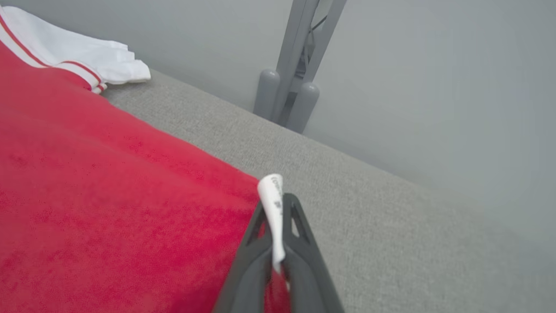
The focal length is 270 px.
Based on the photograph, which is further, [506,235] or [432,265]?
[506,235]

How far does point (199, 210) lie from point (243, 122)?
106 millimetres

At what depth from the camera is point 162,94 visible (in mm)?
239

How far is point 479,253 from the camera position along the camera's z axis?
210mm

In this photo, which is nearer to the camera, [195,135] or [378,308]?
[378,308]

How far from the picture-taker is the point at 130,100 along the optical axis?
0.22m

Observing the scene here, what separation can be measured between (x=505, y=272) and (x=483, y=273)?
2.5 centimetres

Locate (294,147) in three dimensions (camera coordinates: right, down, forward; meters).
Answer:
(0.014, -0.008, 0.239)

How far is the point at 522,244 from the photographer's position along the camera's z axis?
232 millimetres

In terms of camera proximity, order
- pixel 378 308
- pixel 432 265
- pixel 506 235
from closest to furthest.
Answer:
1. pixel 378 308
2. pixel 432 265
3. pixel 506 235

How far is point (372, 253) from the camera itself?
183 mm

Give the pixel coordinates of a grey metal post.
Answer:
(301, 42)

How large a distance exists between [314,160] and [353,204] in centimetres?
4.9

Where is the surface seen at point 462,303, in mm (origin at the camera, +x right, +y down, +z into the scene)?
(127, 101, 175)

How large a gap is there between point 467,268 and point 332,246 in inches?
4.36

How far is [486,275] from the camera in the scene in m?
0.20

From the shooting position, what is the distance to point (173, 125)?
0.21 m

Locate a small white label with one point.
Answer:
(272, 201)

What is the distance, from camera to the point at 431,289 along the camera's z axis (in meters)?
0.18
